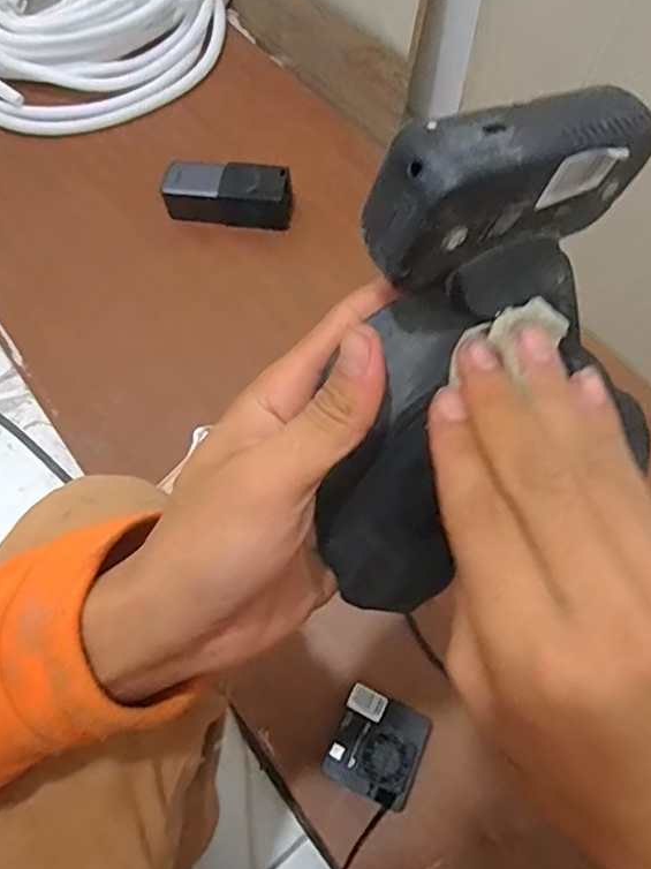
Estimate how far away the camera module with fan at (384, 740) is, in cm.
55.8
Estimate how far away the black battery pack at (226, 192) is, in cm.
82.2
